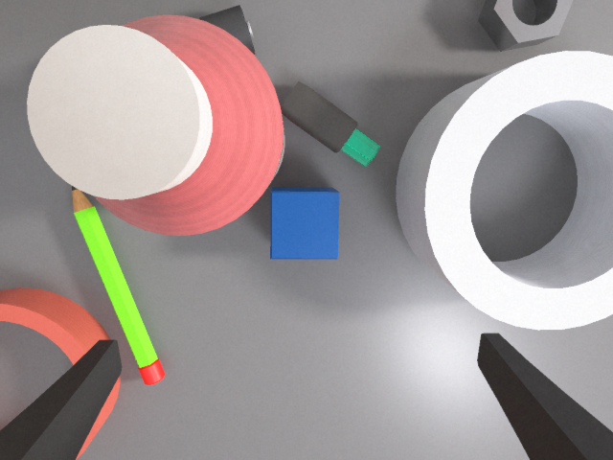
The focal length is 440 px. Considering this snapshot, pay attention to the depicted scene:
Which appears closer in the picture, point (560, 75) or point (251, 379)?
point (560, 75)

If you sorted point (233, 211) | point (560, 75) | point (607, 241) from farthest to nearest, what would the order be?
point (607, 241), point (560, 75), point (233, 211)

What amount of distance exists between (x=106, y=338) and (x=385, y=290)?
5.74 inches

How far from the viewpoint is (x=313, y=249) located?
194mm

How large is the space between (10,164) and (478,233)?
0.770 feet

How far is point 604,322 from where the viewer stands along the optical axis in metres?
0.238

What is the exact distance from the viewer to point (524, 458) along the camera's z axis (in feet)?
0.821

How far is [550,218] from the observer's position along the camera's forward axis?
228 mm

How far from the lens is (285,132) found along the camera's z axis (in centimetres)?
21.5

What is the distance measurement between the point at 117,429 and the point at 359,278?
0.504 feet

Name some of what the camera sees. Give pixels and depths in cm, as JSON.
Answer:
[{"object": "pencil", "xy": [117, 288], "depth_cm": 21.4}, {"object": "cube", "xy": [304, 222], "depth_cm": 19.2}, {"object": "plug", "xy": [328, 124], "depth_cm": 20.1}, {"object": "bottle", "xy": [159, 122], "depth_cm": 7.8}, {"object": "nut", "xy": [520, 34], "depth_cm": 19.6}]

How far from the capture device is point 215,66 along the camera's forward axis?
0.332 feet

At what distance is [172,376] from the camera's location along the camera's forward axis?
0.233m

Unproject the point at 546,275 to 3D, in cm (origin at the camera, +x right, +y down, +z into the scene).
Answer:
(10.9, 2.1, 20.1)

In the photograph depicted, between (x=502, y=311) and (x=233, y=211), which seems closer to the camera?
(x=233, y=211)

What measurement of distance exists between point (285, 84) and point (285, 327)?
0.402 ft

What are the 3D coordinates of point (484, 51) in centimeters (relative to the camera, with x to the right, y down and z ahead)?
(8.6, -8.6, 21.3)

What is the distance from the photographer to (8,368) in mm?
229
